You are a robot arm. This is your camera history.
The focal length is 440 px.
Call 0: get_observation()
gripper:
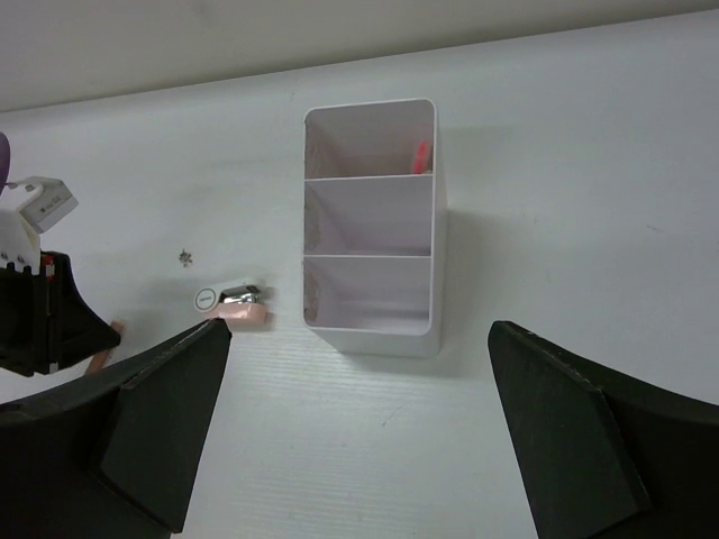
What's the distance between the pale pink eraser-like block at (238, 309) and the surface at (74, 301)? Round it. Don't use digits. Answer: thirteen centimetres
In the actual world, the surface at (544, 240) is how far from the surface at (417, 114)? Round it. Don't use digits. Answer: sixteen centimetres
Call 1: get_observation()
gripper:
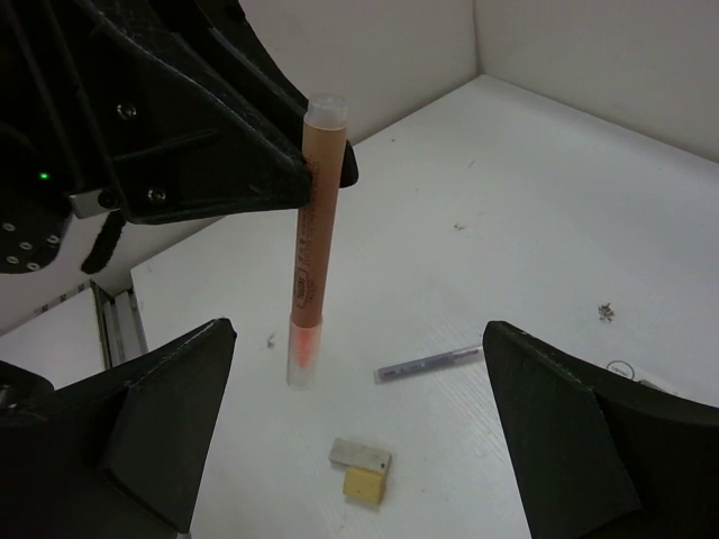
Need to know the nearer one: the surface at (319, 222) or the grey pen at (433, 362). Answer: the surface at (319, 222)
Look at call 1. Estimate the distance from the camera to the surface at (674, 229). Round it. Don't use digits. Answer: forty-eight centimetres
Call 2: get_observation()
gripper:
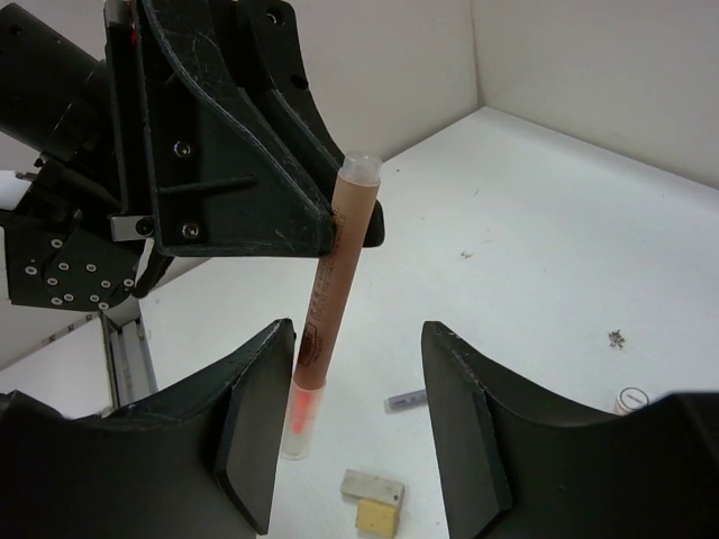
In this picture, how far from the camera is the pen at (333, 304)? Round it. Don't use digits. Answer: thirteen centimetres
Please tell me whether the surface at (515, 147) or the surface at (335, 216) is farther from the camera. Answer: the surface at (515, 147)
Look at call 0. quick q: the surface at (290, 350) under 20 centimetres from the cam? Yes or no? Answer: no
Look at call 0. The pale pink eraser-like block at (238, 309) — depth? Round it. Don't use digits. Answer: forty centimetres
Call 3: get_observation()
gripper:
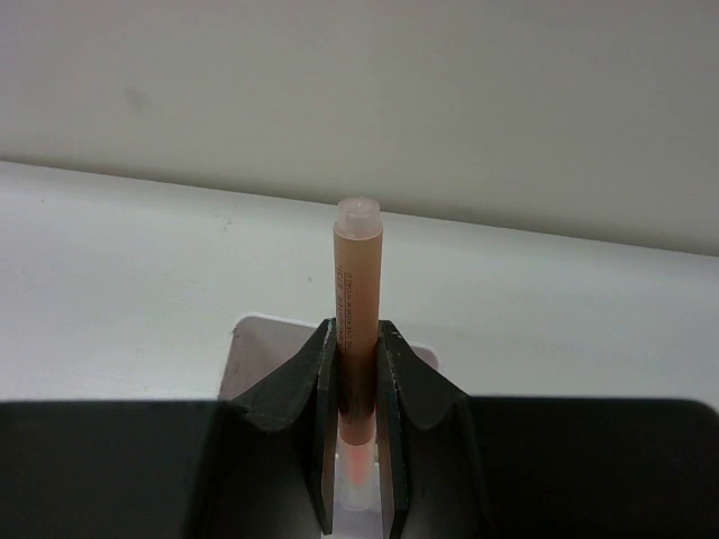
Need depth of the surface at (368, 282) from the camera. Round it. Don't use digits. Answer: eleven centimetres
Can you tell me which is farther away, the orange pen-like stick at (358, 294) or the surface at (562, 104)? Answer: the surface at (562, 104)
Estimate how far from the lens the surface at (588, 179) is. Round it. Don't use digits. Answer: thirty-seven centimetres
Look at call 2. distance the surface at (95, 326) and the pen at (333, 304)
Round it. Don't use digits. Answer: sixty-six centimetres
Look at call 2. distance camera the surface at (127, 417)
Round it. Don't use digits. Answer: seven centimetres
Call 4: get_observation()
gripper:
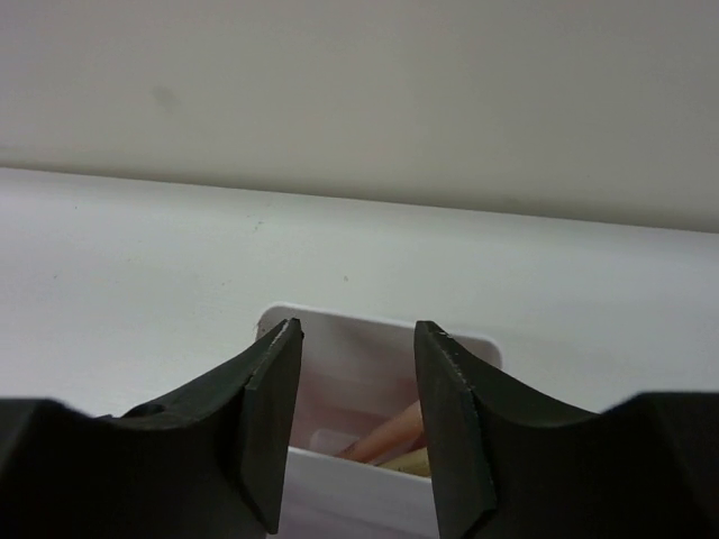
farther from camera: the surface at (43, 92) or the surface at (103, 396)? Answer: the surface at (43, 92)
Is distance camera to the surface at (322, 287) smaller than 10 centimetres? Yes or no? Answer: no
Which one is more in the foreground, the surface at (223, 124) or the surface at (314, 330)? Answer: the surface at (314, 330)
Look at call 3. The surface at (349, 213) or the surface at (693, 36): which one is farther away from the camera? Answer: the surface at (693, 36)
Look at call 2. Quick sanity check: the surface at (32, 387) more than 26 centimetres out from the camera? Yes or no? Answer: yes
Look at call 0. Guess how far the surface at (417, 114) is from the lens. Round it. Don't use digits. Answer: thirty-one centimetres
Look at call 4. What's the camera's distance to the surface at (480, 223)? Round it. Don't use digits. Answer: thirty-eight centimetres
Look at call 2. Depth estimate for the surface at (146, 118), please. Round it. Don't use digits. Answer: fifteen centimetres
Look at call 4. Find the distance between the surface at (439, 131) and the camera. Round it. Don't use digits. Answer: thirty-five centimetres
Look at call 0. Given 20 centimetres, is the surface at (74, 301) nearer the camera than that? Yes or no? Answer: no
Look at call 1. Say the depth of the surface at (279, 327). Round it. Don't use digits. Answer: fifty-three centimetres
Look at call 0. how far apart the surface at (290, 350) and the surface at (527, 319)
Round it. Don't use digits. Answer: twenty centimetres
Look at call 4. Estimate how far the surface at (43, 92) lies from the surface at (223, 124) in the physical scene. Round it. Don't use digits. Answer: seventeen centimetres
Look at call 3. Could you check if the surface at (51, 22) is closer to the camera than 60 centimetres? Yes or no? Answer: yes
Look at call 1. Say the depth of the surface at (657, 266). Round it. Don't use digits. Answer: forty-five centimetres
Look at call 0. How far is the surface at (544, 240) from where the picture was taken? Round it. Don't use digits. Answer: thirty-seven centimetres
